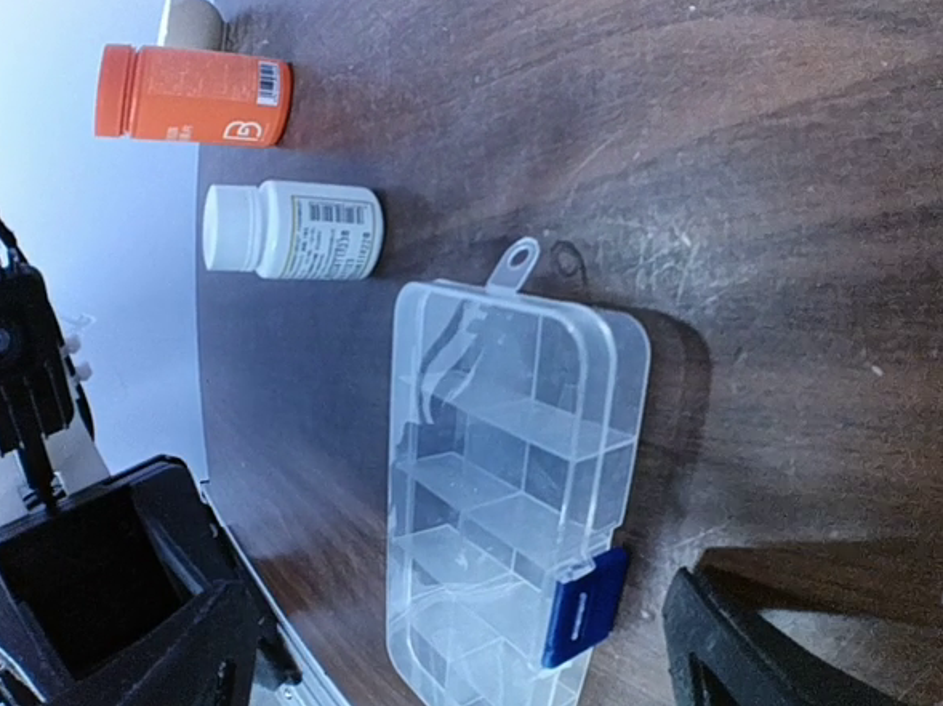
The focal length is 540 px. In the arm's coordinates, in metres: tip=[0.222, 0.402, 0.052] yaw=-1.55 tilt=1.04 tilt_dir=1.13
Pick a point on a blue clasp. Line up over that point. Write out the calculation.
Blue clasp: pixel (580, 617)
Going straight down, the gripper lands at: (600, 559)
Error right in the image ≈ 0.007 m (measured parallel to the ground, though from here the point appears left of the landing spot)
Error up in the image ≈ -0.007 m
Image right, in the arm's axes = (cos(yaw), sin(yaw)) = (cos(-1.55), sin(-1.55)) = (0.021, -1.000)
Image up, in the arm's axes = (-sin(yaw), cos(yaw)) = (1.000, 0.021)
Move = error right * image right + error up * image up = 0.007 * (0.021, -1.000) + (-0.007) * (1.000, 0.021) = (-0.007, -0.007) m
New position = tip + move = (0.222, 0.402) + (-0.007, -0.007) = (0.215, 0.395) m
Distance to move = sqrt((-0.007)^2 + (-0.007)^2) = 0.010 m
Lined up before moving (within 0.02 m)? 0.010 < 0.02, so yes
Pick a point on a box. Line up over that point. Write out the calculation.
Box: pixel (508, 473)
Going straight down, the gripper lands at: (600, 559)
Error right in the image ≈ -0.030 m
Error up in the image ≈ 0.015 m
Image right, in the arm's axes = (cos(yaw), sin(yaw)) = (cos(-1.55), sin(-1.55)) = (0.021, -1.000)
Image up, in the arm's axes = (-sin(yaw), cos(yaw)) = (1.000, 0.021)
Move = error right * image right + error up * image up = -0.030 * (0.021, -1.000) + 0.015 * (1.000, 0.021) = (0.014, 0.030) m
New position = tip + move = (0.222, 0.402) + (0.014, 0.030) = (0.236, 0.432) m
Distance to move = sqrt(0.014^2 + 0.030^2) = 0.033 m
Lined up before moving (within 0.02 m)? 0.033 >= 0.02, so no
